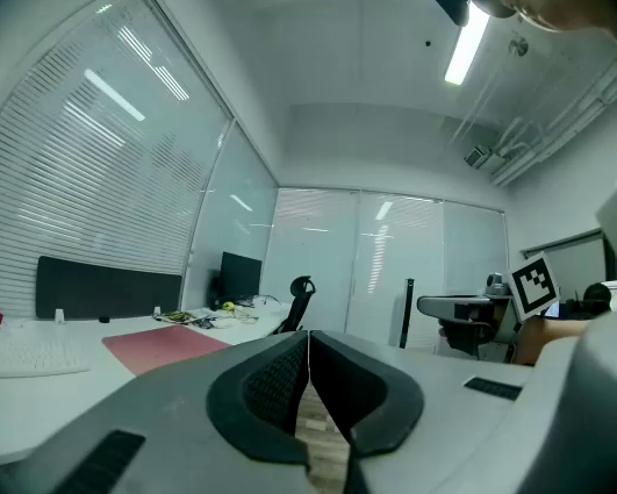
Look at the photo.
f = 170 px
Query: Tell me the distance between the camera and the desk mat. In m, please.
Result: About 0.52 meters.
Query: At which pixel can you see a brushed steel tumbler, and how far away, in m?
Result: This image doesn't seem to have a brushed steel tumbler in it.
